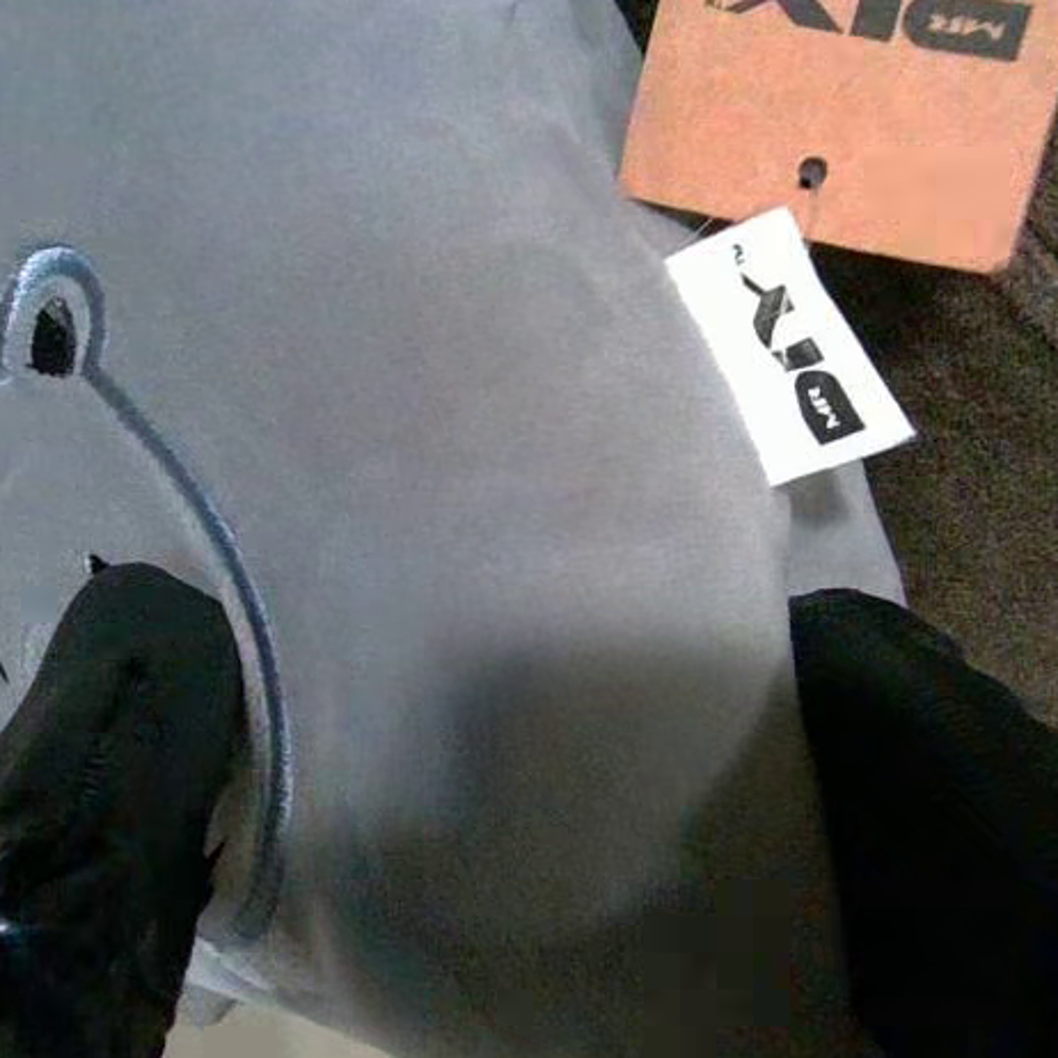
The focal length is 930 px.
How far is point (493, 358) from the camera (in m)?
0.085
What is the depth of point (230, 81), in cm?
9.2
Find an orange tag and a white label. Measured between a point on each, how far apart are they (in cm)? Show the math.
Orange tag: pixel (889, 120), depth ~ 9.0 cm
White label: pixel (818, 411), depth ~ 8.9 cm
Offset across the image ~ 3.0 cm
Depth offset = 9.0 - 8.9 = 0.1 cm
Distance = sqrt(offset across the image**2 + depth offset**2) = sqrt(3.0**2 + 0.1**2) = 3.0 cm
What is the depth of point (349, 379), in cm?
8.7
